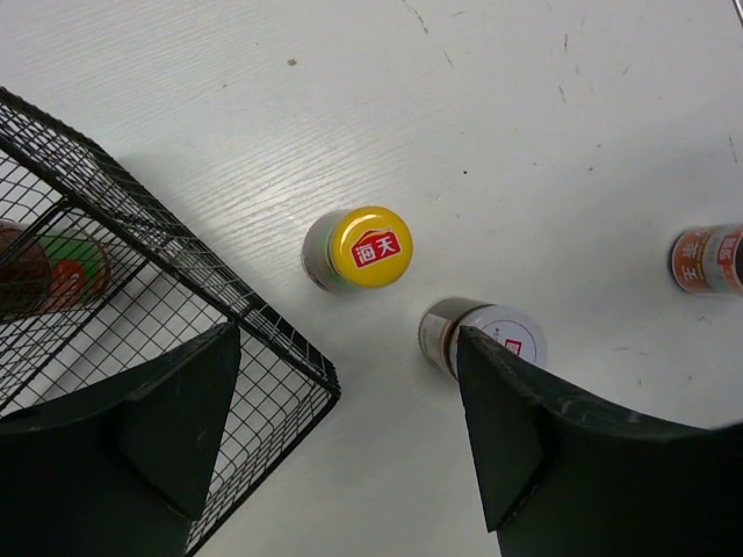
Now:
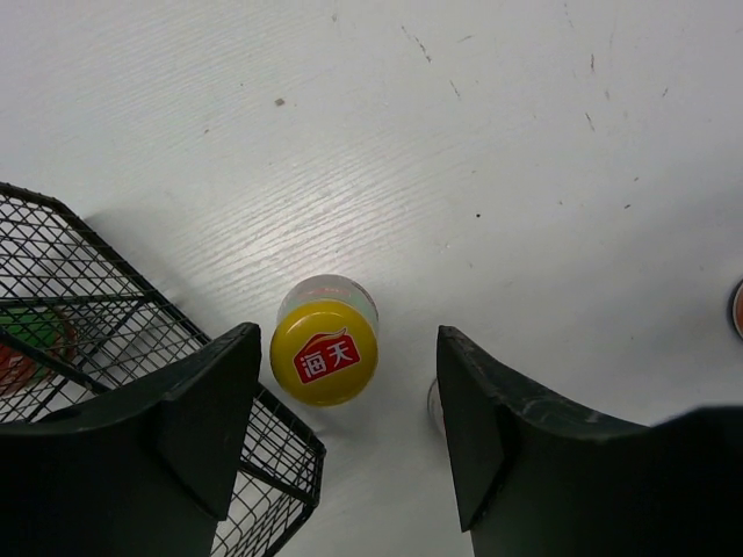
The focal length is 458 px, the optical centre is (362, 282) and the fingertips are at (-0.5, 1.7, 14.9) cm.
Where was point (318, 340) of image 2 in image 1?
[370, 235]
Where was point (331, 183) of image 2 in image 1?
[337, 139]
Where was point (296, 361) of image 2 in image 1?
[353, 250]
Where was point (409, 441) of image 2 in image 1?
[404, 366]
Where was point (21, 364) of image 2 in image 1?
[78, 282]
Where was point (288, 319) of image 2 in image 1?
[343, 221]
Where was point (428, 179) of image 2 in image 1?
[423, 138]
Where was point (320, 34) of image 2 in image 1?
[330, 2]
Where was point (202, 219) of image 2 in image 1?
[220, 167]
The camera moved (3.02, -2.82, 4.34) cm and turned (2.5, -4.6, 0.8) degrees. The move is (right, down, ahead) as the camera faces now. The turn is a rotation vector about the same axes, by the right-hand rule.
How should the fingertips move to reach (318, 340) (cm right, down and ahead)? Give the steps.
In image 1: (370, 235)
Lens distortion: small
Corrected for the turn = (370, 235) rotated by (-2.5, 4.6, -0.8) degrees = (406, 255)
Parallax in x = 406 − 318 = 88 px
Pixels from centre = 406 − 362 = 44 px
Depth = (focal length × move right − pixels from centre × move ahead) ÷ parallax = (458 × 3.02 − 44 × 4.34) ÷ 88 = (1383.16 − 190.96) ÷ 88 = 1192.2 ÷ 88 = 13.5 cm
Right of the camera = (x − centre x) × depth ÷ focal length = (318 − 362) × 13.5 ÷ 458 = -1.3 cm
Down from the camera = (y − centre y) × depth ÷ focal length = (340 − 282) × 13.5 ÷ 458 = 1.7 cm
From the fingertips = (right, down, depth) − fingertips = (-1.3, 1.7, 13.5) − (-0.5, 1.7, 14.9) = (-0.8, 0.0, -1.4) cm
Would closing now pinch that exact spot? maybe
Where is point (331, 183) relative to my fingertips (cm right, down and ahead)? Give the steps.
In image 1: (337, 139)
Lens distortion: small
Corrected for the turn = (337, 139) rotated by (-2.5, 4.6, -0.8) degrees = (372, 161)
Parallax in x = 372 − 331 = 41 px
Pixels from centre = 372 − 362 = 10 px
Depth = (focal length × move right − pixels from centre × move ahead) ÷ parallax = (458 × 3.02 − 10 × 4.34) ÷ 41 = (1383.16 − 43.4) ÷ 41 = 1339.76 ÷ 41 = 32.7 cm
Right of the camera = (x − centre x) × depth ÷ focal length = (331 − 362) × 32.7 ÷ 458 = -2.2 cm
Down from the camera = (y − centre y) × depth ÷ focal length = (183 − 282) × 32.7 ÷ 458 = -7.1 cm
From the fingertips = (right, down, depth) − fingertips = (-2.2, -7.1, 32.7) − (-0.5, 1.7, 14.9) = (-1.7, -8.8, 17.8) cm
Would closing now pinch that exact spot? no
